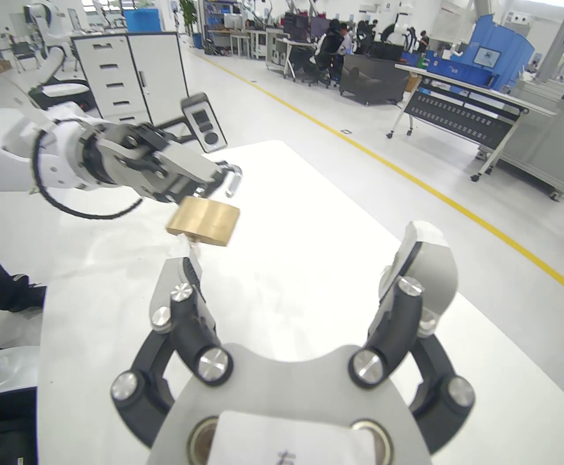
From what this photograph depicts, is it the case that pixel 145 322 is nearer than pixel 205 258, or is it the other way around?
pixel 145 322

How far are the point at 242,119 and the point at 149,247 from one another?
2.734 m

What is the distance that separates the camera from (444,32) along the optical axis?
5.070 meters

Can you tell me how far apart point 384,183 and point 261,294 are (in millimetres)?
1854

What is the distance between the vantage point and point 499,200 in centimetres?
177.9

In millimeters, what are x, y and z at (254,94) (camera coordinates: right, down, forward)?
(-509, -2165, 3625)

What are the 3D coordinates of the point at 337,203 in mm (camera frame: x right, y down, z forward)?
(128, -37, 496)

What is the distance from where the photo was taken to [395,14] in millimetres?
2980

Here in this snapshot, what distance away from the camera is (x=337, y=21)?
402.0 cm

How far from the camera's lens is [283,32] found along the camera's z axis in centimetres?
448.3

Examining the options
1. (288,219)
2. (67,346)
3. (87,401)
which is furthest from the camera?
(288,219)

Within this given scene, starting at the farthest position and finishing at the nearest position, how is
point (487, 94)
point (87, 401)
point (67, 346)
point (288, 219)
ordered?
point (487, 94) → point (288, 219) → point (67, 346) → point (87, 401)

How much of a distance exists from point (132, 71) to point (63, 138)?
1.848 m

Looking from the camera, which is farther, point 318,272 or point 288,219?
point 288,219

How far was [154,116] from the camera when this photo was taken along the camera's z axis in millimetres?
1720

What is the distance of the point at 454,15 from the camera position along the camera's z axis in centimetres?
477.0

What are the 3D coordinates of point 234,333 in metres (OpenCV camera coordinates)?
(-0.066, 0.156, 0.281)

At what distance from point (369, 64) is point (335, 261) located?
4.350 metres

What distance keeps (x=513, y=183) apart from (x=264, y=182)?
9.441ft

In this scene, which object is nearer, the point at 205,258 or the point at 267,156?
the point at 205,258

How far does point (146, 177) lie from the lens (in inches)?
7.36

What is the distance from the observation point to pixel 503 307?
103.5 cm

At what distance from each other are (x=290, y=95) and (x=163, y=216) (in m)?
4.078
